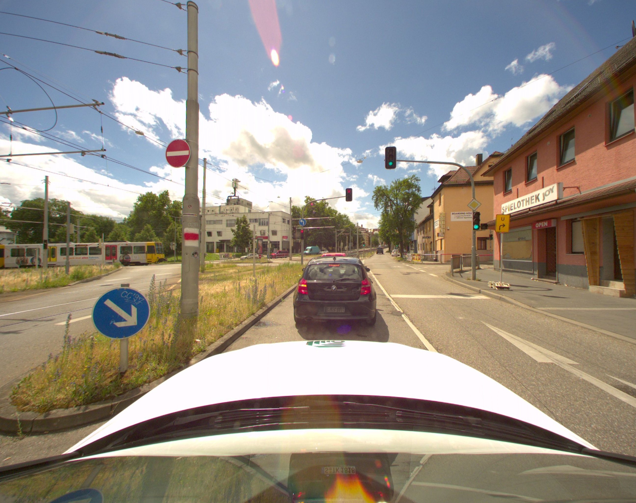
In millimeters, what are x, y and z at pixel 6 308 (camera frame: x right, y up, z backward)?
(-9149, -1664, -6899)

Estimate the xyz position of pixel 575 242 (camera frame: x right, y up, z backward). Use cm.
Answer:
(977, 30, -918)

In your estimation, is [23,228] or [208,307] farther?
[23,228]

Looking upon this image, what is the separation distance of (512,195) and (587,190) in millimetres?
5086

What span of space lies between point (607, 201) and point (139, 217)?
86.6 metres

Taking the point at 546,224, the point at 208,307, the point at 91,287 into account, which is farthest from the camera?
the point at 91,287

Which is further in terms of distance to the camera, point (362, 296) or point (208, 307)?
point (208, 307)

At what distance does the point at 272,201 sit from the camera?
22.0 m

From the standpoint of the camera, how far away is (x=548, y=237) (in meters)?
10.9

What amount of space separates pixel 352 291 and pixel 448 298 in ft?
15.4

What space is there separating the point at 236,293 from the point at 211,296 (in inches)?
31.1

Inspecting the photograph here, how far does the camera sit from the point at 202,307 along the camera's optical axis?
17.1ft

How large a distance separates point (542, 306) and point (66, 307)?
13.1 metres

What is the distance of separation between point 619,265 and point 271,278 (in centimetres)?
1219

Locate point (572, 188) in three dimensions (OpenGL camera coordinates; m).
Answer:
(9.55, 2.33, -9.11)

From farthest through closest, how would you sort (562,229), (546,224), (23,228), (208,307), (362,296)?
(23,228)
(546,224)
(562,229)
(208,307)
(362,296)

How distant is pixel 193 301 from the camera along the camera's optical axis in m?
4.92

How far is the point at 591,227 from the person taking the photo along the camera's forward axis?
8.13m

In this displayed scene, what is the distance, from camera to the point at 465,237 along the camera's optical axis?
25743 millimetres

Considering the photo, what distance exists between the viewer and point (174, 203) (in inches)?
2848

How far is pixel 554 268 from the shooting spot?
10.8m

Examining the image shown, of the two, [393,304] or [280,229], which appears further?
[280,229]

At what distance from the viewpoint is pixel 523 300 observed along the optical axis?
665 centimetres
